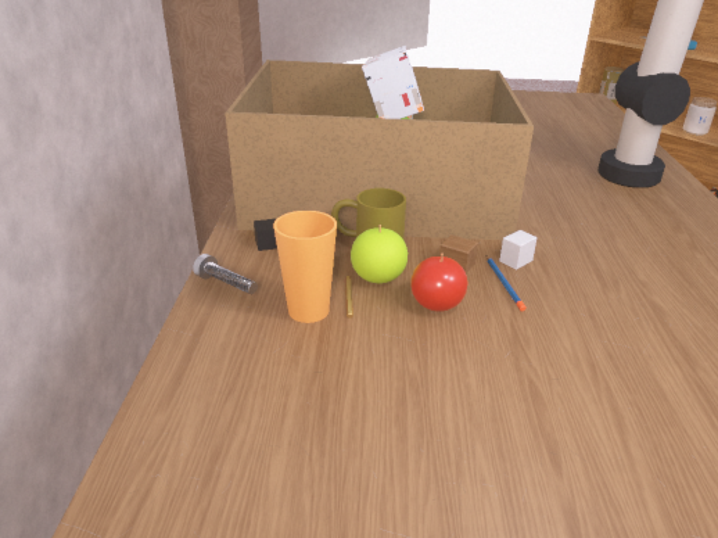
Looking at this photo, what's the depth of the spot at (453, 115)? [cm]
106.6
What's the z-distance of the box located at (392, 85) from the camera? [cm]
84.2
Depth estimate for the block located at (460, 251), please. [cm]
76.4
